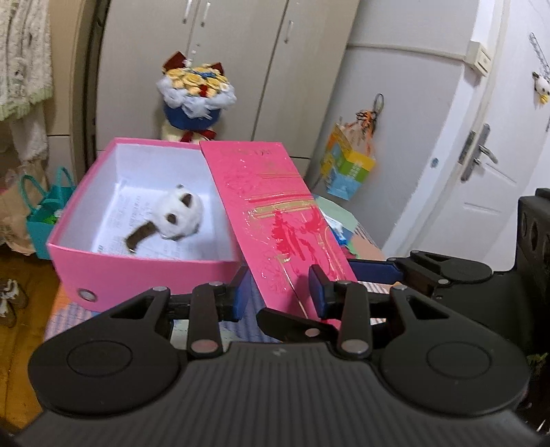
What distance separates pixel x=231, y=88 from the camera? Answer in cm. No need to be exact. 79 centimeters
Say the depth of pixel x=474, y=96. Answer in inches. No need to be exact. 22 inches
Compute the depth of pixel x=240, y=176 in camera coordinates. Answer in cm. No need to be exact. 20 centimeters
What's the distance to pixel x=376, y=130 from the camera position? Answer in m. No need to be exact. 0.90 meters
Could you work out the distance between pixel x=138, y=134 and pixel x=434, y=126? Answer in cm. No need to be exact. 108 centimeters
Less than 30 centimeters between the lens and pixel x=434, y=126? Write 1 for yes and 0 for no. 0
